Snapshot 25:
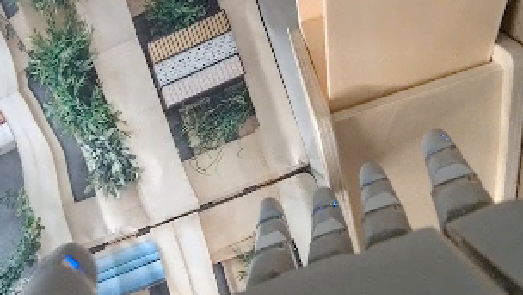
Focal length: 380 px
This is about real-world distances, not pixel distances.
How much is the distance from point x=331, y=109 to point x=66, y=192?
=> roughly 53.7 centimeters
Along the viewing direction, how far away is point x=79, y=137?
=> roughly 61.0 centimeters
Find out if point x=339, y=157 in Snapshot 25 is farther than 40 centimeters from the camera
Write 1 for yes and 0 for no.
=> 0
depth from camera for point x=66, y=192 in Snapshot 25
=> roughly 61.8 centimeters
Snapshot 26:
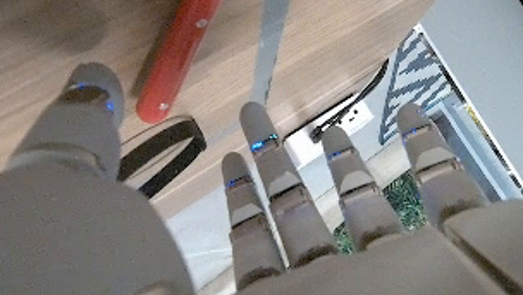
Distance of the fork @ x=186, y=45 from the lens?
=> roughly 16.5 centimeters
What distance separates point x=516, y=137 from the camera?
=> roughly 149.2 centimeters
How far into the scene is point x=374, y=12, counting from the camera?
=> roughly 32.9 centimeters
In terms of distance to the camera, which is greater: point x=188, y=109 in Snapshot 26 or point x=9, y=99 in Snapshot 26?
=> point x=188, y=109 in Snapshot 26
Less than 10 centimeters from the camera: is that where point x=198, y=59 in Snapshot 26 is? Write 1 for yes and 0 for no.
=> 0
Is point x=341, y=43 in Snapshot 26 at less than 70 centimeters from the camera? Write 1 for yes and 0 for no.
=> 1
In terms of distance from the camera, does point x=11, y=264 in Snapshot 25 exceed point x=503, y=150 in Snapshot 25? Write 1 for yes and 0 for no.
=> 1
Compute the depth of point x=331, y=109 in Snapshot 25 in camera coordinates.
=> roughly 22.4 centimeters
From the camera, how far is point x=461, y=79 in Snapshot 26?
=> roughly 149.8 centimeters
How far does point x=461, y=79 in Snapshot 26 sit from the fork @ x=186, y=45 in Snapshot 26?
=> roughly 157.8 centimeters
